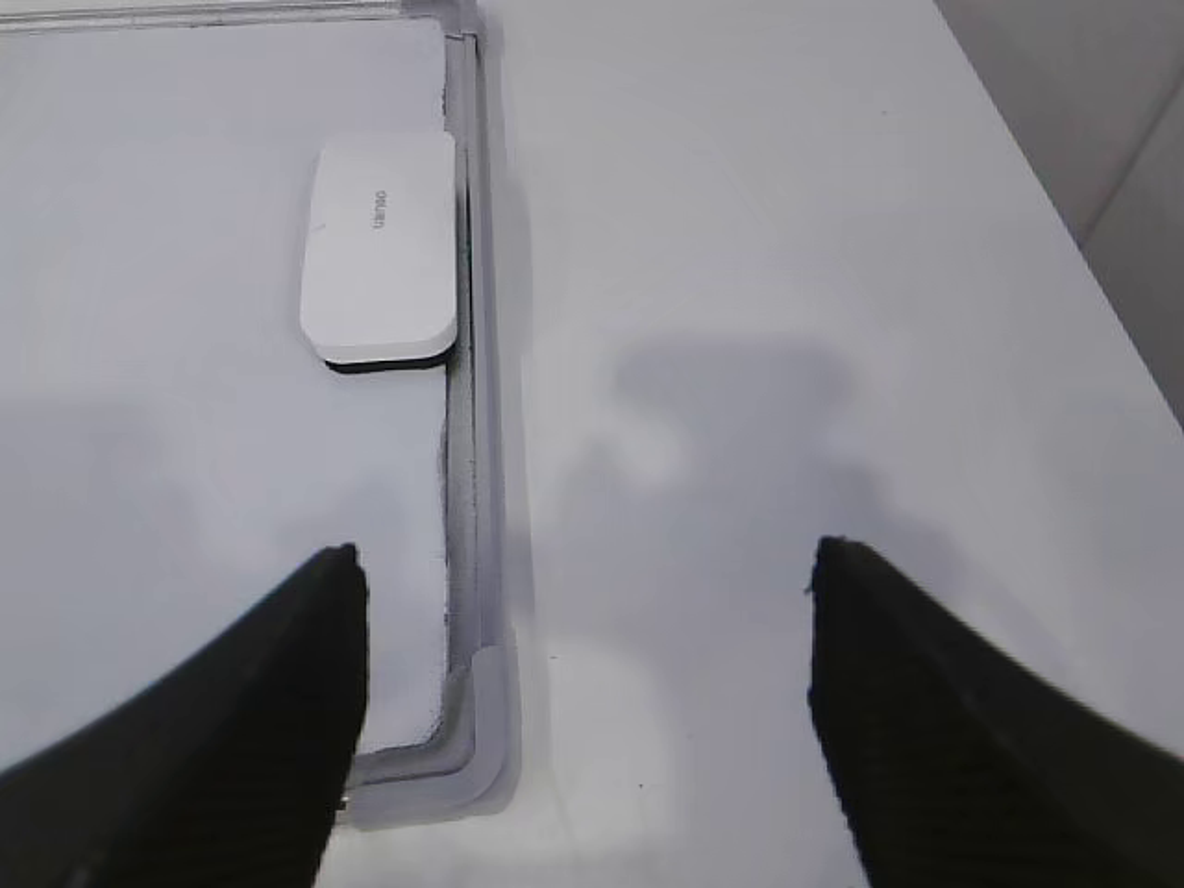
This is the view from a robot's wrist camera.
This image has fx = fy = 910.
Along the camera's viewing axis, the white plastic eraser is 14.5 in out.
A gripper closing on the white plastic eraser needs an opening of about 2.4 in.
